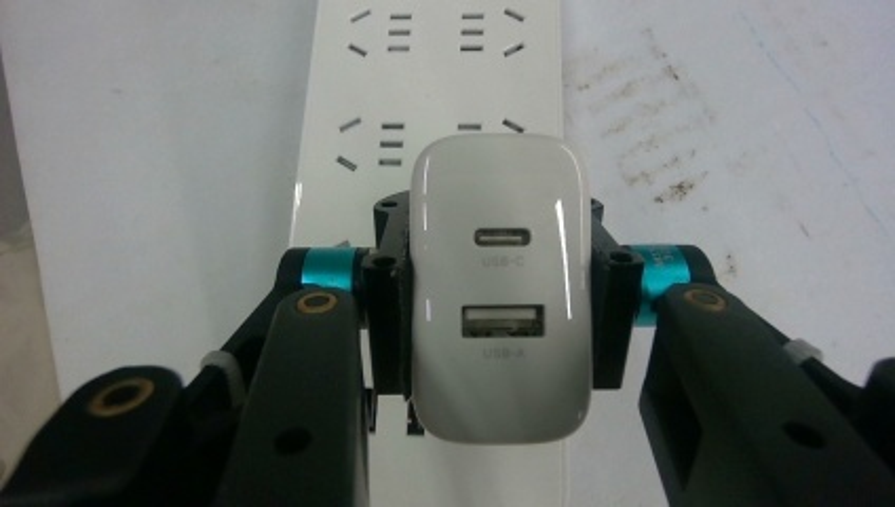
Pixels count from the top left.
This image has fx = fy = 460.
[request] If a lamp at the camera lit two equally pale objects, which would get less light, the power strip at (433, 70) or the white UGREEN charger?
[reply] the power strip
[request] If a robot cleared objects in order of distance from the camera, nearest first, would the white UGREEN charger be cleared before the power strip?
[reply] yes
